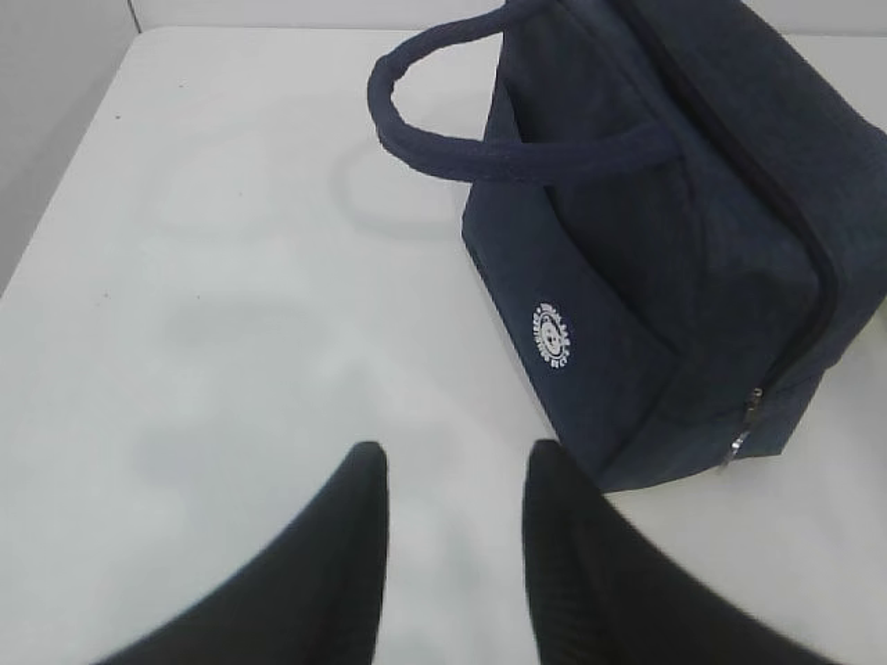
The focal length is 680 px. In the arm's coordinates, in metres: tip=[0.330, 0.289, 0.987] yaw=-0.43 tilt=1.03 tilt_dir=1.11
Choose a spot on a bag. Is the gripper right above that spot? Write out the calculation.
Bag: at (665, 236)
Spot straight below the gripper: below the image
Gap right in the image ≈ 0.088 m
Gap up in the image ≈ 0.138 m
Image right, in the arm's axes = (cos(yaw), sin(yaw)) = (cos(-0.43), sin(-0.43)) = (0.909, -0.417)
Image up, in the arm's axes = (-sin(yaw), cos(yaw)) = (0.417, 0.909)
Move = gap right × image right + gap up × image up = 0.088 × (0.909, -0.417) + 0.138 × (0.417, 0.909) = (0.138, 0.089) m
New position = tip + move = (0.330, 0.289) + (0.138, 0.089) = (0.468, 0.378) m
Length of the move = √(0.138² + 0.089²) = 0.164 m
Lined up (within 0.02 m)? 0.164 ≥ 0.02, so no
